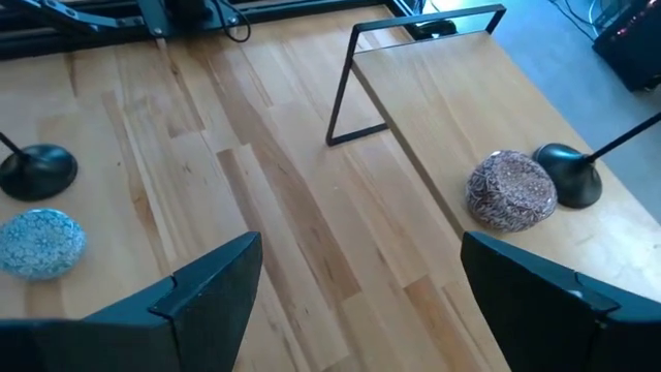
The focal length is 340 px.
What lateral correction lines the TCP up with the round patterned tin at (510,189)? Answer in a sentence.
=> Lining my fingers up with the round patterned tin at (510,189) takes a sideways move of 11.8 cm right.
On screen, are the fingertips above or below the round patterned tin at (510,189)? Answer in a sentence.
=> The fingertips appear below the round patterned tin at (510,189) in the photo.
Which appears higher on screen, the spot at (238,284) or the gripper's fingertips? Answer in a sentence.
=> In the shot, the gripper's fingertips appear higher than the spot at (238,284).
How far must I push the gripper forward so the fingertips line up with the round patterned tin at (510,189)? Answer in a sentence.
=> The remaining forward travel before the fingers are even with the round patterned tin at (510,189) is 13.5 cm.
